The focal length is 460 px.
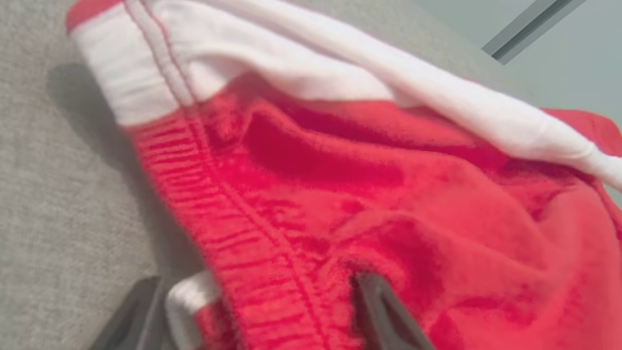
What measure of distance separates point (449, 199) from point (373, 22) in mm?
149

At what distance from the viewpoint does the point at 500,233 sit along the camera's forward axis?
13.2 centimetres

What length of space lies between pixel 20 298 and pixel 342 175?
0.08 metres

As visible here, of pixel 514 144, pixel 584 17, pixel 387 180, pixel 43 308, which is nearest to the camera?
pixel 43 308

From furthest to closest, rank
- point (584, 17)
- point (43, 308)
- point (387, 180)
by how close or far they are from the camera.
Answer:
point (584, 17)
point (387, 180)
point (43, 308)

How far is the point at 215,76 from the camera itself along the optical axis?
0.354ft

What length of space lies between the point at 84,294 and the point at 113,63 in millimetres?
50

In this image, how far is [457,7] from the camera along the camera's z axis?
2.304 ft

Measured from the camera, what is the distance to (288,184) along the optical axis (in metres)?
0.12

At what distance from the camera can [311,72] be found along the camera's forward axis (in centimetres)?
11.6

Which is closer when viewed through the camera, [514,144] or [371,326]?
[371,326]

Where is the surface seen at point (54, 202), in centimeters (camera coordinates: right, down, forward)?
(-5.5, 0.5, 9.5)

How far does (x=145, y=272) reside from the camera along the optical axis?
100 millimetres

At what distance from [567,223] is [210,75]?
0.13 meters

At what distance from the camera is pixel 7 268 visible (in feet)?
0.27

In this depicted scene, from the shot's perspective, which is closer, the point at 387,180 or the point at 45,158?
the point at 45,158

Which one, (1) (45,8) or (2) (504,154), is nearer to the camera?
(1) (45,8)

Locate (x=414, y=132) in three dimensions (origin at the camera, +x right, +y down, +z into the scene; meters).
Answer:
(0.028, -0.011, 0.134)

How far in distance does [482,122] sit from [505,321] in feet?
0.19

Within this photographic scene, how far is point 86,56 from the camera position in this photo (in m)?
0.10

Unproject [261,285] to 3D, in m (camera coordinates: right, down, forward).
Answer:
(-0.010, 0.022, 0.092)

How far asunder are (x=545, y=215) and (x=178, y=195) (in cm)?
12.7

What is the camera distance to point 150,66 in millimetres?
103
